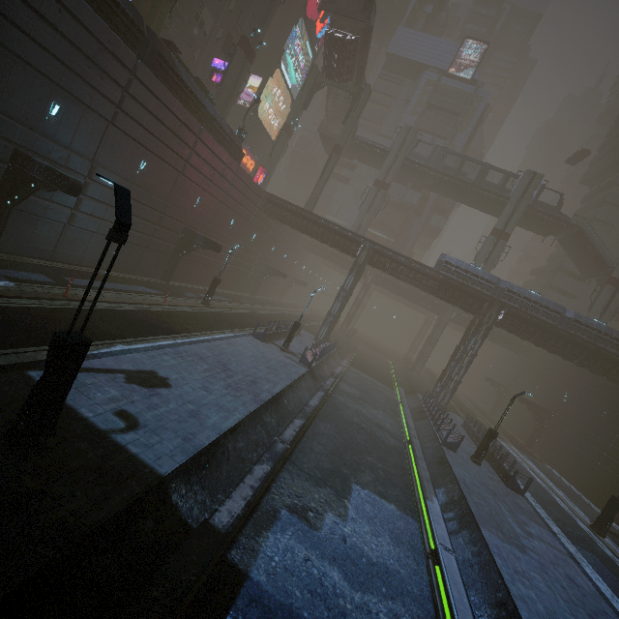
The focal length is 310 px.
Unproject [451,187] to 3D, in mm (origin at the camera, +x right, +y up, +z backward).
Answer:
(19815, 17110, -43281)

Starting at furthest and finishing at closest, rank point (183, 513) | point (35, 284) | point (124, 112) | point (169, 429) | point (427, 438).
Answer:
point (427, 438), point (124, 112), point (35, 284), point (169, 429), point (183, 513)

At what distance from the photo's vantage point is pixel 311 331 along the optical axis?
39531 mm

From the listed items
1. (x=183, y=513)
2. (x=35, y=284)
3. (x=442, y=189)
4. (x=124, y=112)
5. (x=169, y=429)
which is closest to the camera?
(x=183, y=513)

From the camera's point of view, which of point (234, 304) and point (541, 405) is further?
point (541, 405)

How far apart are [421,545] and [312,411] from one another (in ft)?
23.3

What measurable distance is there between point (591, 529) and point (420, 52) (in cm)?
7247

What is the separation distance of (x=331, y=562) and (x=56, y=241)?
20.2 meters

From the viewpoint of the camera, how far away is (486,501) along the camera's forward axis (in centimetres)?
1526

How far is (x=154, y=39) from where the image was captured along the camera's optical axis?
57.1ft

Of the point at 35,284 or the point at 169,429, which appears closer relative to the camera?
the point at 169,429

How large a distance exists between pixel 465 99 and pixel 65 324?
2590 inches

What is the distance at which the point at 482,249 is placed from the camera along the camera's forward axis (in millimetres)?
39594

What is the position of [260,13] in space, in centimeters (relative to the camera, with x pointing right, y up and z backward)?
(-433, 2628, -2744)

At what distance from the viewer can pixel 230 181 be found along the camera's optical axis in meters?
27.8

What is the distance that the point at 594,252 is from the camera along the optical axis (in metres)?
38.5

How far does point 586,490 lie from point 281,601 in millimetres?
32502

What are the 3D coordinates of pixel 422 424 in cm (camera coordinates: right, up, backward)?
(922, -938, -2533)

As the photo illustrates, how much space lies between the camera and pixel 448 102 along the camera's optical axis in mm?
53562

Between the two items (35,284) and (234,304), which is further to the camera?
(234,304)

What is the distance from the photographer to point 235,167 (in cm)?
2753

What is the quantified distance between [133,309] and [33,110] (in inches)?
380

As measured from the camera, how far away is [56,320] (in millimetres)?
11641
